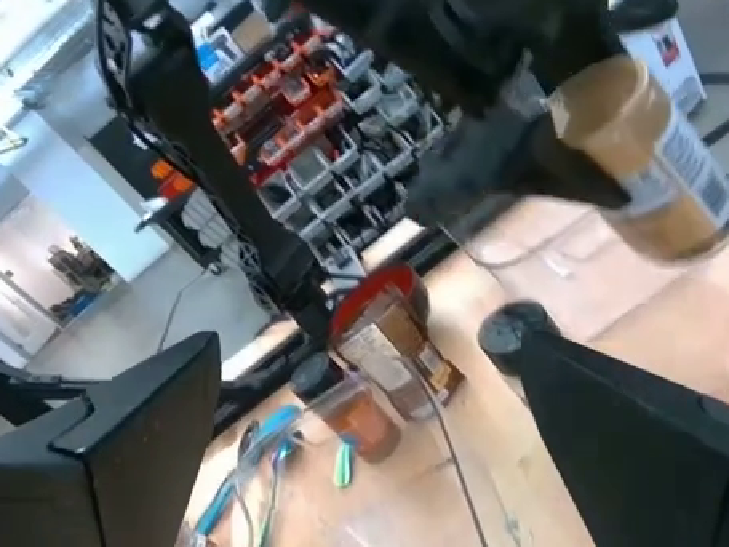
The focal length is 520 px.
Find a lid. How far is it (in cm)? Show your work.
Pixel: (318, 373)
Endpoints: (292, 392), (333, 363)
Size in the image = √((333 − 292)² + (392 − 363)²) = 50 px
Physical size ≈ 4.4 cm
Distance from the camera = focal length × physical size / size in the image = 520 × 4.4 / 50 = 45.8 cm
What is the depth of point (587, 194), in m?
0.248
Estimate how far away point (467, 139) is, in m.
0.223
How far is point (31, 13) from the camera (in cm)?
397.1
